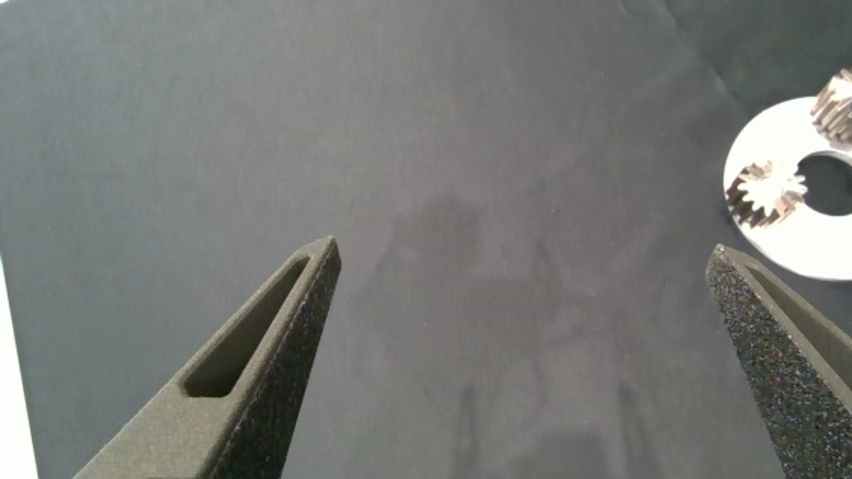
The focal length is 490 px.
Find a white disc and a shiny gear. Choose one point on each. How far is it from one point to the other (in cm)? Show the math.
White disc: pixel (821, 244), depth ≈ 32.9 cm
Shiny gear: pixel (763, 195), depth ≈ 31.9 cm
Gap across the image ≈ 5.5 cm
Depth gap = 32.9 − 31.9 = 1.0 cm
Total distance = √(gap across the image² + depth gap²) = √(5.5² + 1.0²) = 5.6 cm
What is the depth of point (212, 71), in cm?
43.2
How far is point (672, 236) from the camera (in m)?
0.349
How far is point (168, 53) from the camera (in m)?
0.443
